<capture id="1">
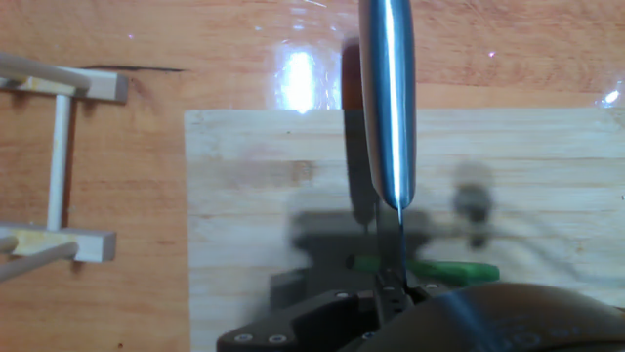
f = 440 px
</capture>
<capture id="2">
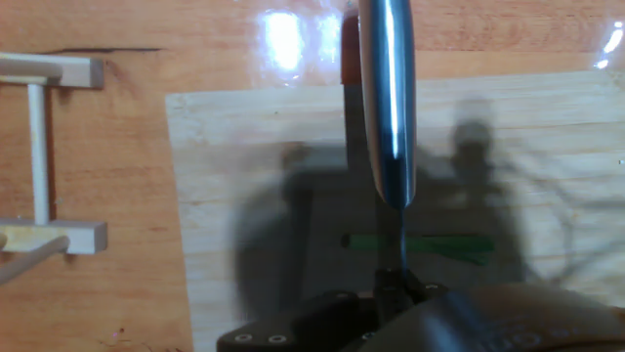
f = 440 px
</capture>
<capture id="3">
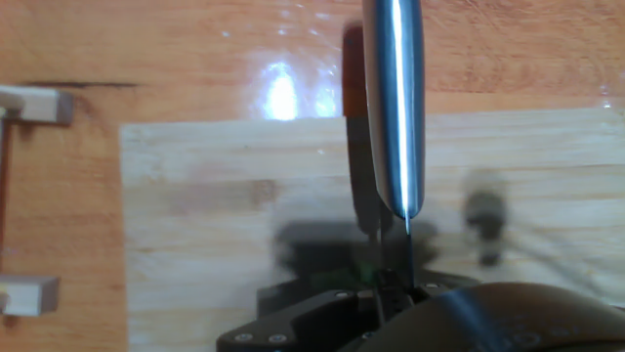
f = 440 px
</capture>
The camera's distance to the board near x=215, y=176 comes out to 262 millimetres.
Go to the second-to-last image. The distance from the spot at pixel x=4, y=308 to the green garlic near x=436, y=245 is 325 millimetres.
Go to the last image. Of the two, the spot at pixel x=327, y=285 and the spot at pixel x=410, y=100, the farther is the spot at pixel x=327, y=285.
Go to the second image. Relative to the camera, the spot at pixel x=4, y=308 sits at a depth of 332 millimetres.
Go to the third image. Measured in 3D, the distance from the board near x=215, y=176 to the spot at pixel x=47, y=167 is 107 millimetres.
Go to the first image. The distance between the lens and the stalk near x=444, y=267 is 313 millimetres.
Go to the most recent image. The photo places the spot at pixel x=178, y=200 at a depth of 262 millimetres.
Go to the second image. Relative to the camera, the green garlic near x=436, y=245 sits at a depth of 314 millimetres.
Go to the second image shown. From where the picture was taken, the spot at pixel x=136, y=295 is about 333 millimetres away.
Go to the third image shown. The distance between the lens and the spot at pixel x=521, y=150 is 272 millimetres.
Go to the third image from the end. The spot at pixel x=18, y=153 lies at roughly 325 millimetres from the camera.
